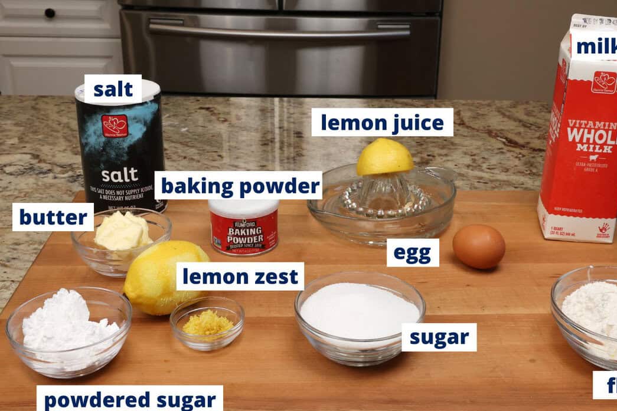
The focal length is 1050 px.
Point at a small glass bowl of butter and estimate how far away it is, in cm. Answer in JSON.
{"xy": [120, 238], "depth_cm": 106.0}
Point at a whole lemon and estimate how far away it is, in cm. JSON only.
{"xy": [160, 276], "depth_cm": 97.7}
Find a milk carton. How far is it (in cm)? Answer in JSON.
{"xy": [590, 128], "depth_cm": 109.8}
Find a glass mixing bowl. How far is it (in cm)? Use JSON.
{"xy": [615, 347], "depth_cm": 92.3}
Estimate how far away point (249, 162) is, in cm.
137.4
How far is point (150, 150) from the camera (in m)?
1.127
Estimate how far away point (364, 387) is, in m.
0.921
